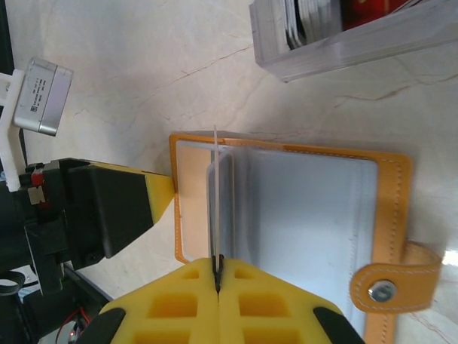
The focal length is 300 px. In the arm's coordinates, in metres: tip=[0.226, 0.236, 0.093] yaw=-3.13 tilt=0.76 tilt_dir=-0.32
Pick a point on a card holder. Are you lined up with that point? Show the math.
Card holder: at (312, 215)
Spot straight below the gripper: (322, 205)
Offset right in the image ≈ -0.004 m
Offset up in the image ≈ -0.007 m
Image right, in the arm's axes = (cos(yaw), sin(yaw)) = (cos(-3.13), sin(-3.13)) = (-1.000, -0.012)
Image up, in the arm's axes = (-sin(yaw), cos(yaw)) = (0.012, -1.000)
Move = offset right · image right + offset up · image up = -0.004 · (-1.000, -0.012) + (-0.007) · (0.012, -1.000) = (0.004, 0.007) m
New position = tip + move = (0.226, 0.236) + (0.004, 0.007) = (0.230, 0.243) m
Length of the move = √(0.004² + 0.007²) = 0.008 m
Lined up (within 0.02 m)? 0.008 < 0.02, so yes
